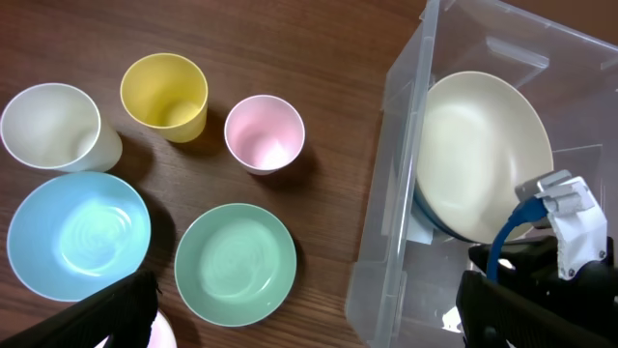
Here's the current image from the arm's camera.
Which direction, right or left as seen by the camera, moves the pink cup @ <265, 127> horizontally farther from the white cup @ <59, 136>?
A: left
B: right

B

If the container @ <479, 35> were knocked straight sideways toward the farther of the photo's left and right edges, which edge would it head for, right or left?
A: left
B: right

A

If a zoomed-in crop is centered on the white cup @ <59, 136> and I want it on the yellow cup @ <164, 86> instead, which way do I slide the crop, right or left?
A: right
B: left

A

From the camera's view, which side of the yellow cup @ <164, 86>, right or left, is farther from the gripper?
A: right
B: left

B

